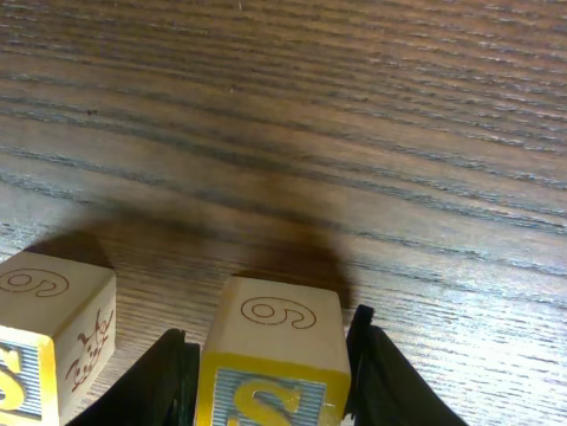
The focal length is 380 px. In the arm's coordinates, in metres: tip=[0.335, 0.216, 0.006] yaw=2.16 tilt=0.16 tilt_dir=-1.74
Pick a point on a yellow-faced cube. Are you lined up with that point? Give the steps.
Yellow-faced cube: at (21, 330)
Spot straight below the gripper: (247, 352)
Error right in the image: about -0.047 m
Error up in the image: about 0.012 m
Image right, in the arm's axes = (cos(yaw), sin(yaw)) = (cos(2.16), sin(2.16)) = (-0.556, 0.831)
Image up, in the arm's axes = (-sin(yaw), cos(yaw)) = (-0.831, -0.556)
Move = error right * image right + error up * image up = -0.047 * (-0.556, 0.831) + 0.012 * (-0.831, -0.556) = (0.016, -0.046) m
Goal = tip + move = (0.335, 0.216) + (0.016, -0.046) = (0.351, 0.170) m
Distance to move = sqrt(0.016^2 + (-0.046)^2) = 0.049 m
Lined up (within 0.02 m)? 0.049 >= 0.02, so no
